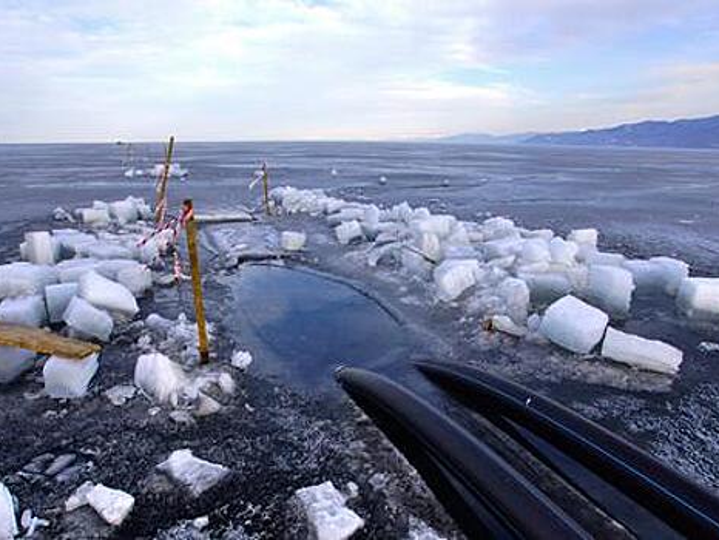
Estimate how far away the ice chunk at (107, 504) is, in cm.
238.7
